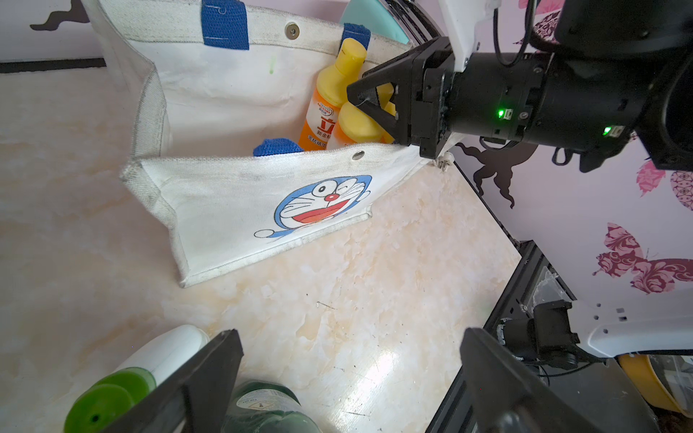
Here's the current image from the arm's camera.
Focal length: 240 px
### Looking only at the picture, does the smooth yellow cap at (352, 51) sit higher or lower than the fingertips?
higher

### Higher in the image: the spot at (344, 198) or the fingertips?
the spot at (344, 198)

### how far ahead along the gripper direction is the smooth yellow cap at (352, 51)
231 millimeters

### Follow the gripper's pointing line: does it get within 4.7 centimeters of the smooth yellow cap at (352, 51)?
no

